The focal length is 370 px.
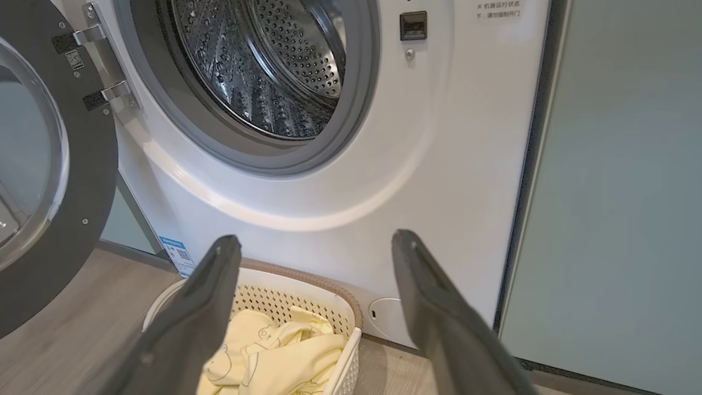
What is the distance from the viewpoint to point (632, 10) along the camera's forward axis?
235 millimetres

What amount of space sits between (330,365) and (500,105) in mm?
363

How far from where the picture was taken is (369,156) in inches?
15.55

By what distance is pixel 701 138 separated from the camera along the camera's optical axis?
26.4cm

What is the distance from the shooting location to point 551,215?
342mm

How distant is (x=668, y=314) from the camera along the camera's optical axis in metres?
0.361

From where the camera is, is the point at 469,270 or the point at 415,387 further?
the point at 415,387

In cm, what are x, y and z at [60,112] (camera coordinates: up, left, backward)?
(10.1, 34.6, -40.1)

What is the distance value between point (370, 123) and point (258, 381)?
322 mm

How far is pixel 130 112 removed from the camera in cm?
48.9

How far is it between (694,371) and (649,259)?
0.169 metres

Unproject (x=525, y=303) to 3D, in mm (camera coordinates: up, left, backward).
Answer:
(-116, -189, -419)

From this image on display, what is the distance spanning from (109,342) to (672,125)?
0.865 metres

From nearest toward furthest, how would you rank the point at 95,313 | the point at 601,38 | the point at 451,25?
the point at 601,38, the point at 451,25, the point at 95,313

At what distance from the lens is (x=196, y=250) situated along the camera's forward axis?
644mm

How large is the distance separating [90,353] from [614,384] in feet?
2.761

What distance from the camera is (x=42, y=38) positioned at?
1.214 feet

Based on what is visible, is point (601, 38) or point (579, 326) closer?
point (601, 38)

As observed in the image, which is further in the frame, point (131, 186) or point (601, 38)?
point (131, 186)

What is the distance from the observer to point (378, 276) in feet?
1.600

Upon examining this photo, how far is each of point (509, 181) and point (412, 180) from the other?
0.286ft

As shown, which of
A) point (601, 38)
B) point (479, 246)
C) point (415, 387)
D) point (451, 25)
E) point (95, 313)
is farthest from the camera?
point (95, 313)

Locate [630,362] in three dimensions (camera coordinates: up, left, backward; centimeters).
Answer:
(-18.1, -30.5, -41.9)
